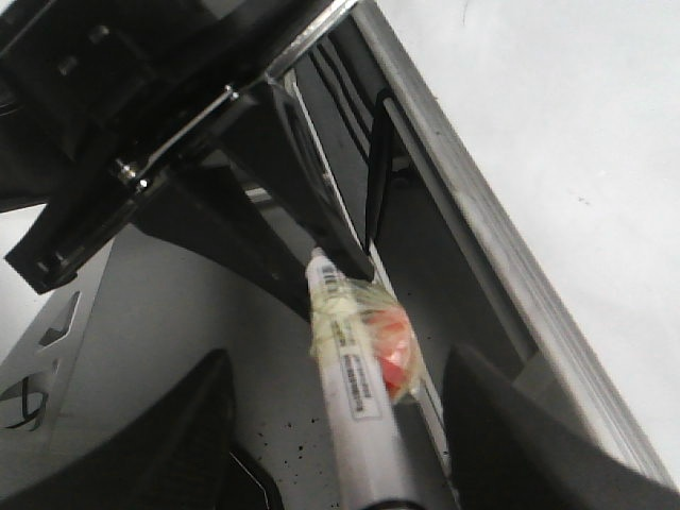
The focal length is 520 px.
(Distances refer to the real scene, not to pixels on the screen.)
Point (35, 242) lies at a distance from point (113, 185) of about 3.0 cm.
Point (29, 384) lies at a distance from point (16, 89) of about 41.4 cm.
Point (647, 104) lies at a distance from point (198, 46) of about 20.0 cm.
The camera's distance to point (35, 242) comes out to 16.6 cm.
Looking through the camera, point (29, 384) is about 46.8 cm away.
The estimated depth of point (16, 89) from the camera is 14.2 cm.
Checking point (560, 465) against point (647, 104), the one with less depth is point (560, 465).
